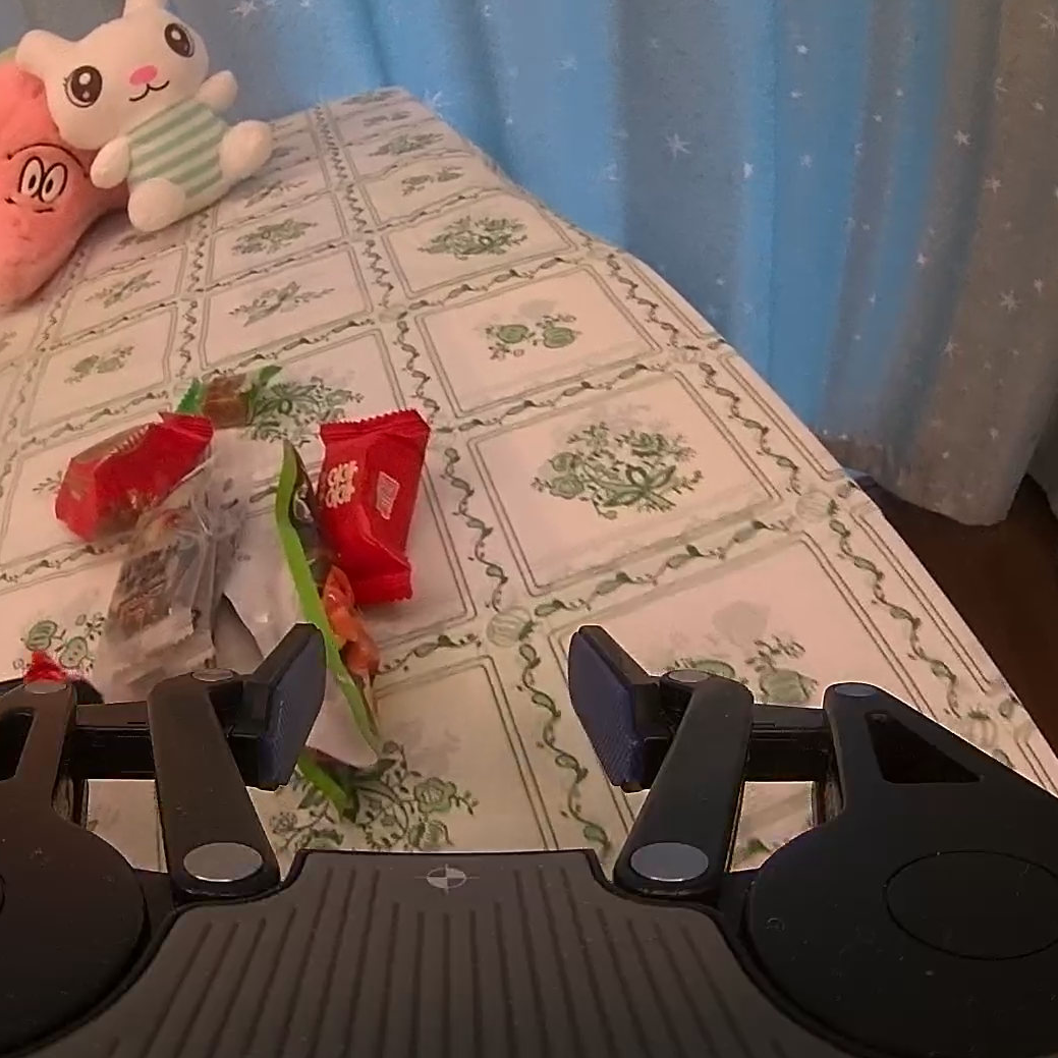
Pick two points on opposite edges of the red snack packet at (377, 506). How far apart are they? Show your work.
Actual size ≈ 3.0 cm
Edge pixels: (318, 504), (413, 508)
Size in pixels = √((413 − 318)² + (508 − 504)²) = 95 px
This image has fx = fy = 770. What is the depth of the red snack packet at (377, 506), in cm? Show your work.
Distance from the camera = focal length × actual size / size in pixels = 770 × 3.0 / 95 = 24.3 cm
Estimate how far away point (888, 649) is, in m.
0.18
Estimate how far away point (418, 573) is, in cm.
23.5
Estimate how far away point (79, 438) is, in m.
0.33
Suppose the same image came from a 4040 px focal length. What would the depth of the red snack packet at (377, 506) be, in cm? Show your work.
Distance from the camera = focal length × actual size / size in pixels = 4040 × 3.0 / 95 = 127.6 cm
